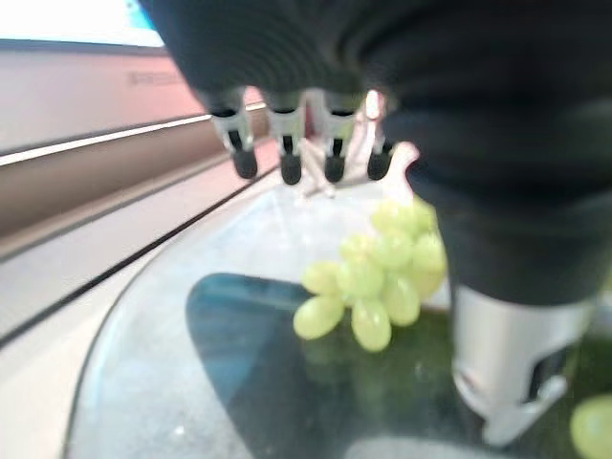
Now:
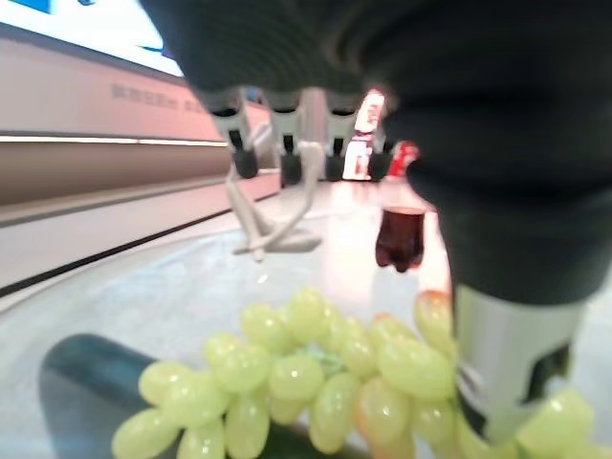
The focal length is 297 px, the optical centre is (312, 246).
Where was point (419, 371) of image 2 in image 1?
hidden
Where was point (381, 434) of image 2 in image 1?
hidden
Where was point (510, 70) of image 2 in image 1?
on the gripper
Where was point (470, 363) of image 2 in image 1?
on the gripper
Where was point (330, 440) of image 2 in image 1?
hidden
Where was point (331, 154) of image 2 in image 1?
on the gripper
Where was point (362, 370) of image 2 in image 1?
hidden
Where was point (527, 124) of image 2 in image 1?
on the gripper
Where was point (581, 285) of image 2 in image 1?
on the gripper
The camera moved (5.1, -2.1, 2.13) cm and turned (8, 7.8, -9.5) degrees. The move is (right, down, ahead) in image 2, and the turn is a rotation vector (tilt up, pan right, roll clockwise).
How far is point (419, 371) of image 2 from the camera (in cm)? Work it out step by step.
Same point in image 1: hidden, so can't triangulate
Depth by eye ≈ 12.3 cm
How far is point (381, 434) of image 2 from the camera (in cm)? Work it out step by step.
Same point in image 1: hidden, so can't triangulate
Depth by eye ≈ 12.3 cm
